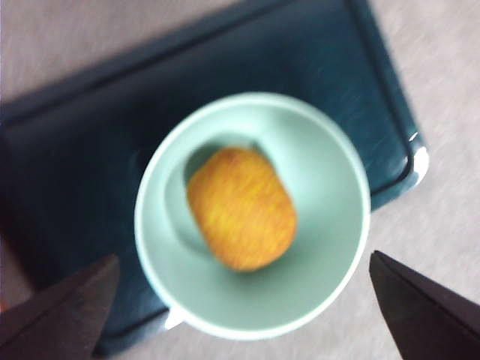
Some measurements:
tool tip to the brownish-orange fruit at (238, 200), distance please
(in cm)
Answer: 6.4
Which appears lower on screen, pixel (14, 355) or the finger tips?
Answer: pixel (14, 355)
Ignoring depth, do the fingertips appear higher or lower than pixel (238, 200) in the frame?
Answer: lower
